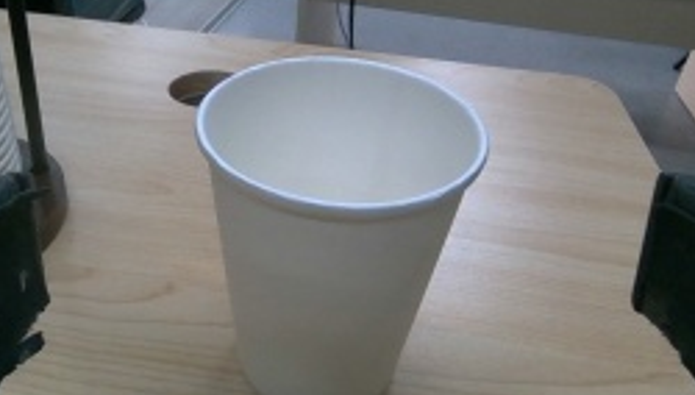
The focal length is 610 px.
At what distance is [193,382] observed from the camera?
193 millimetres

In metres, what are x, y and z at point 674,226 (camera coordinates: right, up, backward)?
(0.043, -0.004, -0.085)

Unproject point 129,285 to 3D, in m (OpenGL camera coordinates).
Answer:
(-0.082, -0.033, -0.222)

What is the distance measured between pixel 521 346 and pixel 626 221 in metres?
0.103

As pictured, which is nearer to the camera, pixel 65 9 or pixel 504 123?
pixel 504 123

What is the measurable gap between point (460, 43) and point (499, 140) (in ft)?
6.104

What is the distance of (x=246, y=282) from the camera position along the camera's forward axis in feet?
0.521

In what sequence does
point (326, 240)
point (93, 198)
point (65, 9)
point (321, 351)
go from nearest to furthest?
point (326, 240) → point (321, 351) → point (93, 198) → point (65, 9)

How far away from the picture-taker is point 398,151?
0.190 metres

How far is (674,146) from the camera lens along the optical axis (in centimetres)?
176.4

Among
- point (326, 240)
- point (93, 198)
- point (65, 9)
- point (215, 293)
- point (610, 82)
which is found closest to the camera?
point (326, 240)

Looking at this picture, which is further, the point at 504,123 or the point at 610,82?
the point at 610,82

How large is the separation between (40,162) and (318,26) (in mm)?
1352

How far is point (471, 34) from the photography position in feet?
7.097

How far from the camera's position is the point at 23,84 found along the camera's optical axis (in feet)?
0.758

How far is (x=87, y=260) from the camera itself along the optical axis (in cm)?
23.0

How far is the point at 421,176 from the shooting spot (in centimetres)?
18.5

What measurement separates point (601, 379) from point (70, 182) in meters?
0.229

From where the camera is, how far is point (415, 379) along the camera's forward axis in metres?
0.205

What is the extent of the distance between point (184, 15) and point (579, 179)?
219.5 cm

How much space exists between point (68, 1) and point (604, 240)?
157.2cm

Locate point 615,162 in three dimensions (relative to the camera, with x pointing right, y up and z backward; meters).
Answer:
(0.140, 0.019, -0.332)

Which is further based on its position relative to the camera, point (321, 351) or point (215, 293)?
point (215, 293)
